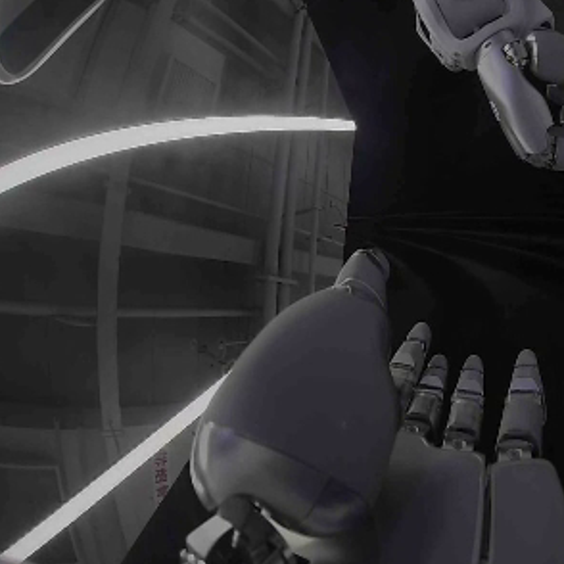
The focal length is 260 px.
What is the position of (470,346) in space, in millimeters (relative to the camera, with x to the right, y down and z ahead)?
(598, 176, 680)

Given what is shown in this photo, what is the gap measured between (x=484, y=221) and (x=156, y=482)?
9.512 ft

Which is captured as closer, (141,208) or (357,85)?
(357,85)

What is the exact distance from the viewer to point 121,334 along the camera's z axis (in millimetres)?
2153

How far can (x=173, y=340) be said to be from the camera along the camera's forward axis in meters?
2.446

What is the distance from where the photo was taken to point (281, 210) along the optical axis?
8.142 feet

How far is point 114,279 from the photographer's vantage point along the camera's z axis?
1.781m

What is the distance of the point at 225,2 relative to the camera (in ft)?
7.947

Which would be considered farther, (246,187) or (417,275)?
(246,187)

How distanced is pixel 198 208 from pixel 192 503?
205.6cm

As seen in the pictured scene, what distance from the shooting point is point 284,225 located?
252.5 cm

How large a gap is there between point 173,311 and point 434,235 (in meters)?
2.098

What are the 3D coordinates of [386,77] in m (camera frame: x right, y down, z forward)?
(0.584, -1.004, 1.300)

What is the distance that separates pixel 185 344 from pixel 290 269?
1192 millimetres

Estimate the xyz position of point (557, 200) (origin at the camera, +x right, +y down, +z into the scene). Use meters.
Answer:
(0.993, -0.244, 0.573)

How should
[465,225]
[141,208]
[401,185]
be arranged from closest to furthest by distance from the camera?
[465,225] → [401,185] → [141,208]

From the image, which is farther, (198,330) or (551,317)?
(198,330)

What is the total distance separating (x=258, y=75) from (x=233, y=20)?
2.199ft

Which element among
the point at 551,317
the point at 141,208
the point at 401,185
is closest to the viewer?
the point at 551,317

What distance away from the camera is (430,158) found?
43.60 inches

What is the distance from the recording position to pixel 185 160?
7.568 ft

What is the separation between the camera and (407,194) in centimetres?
120.4

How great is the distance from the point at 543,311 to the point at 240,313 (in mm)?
2431
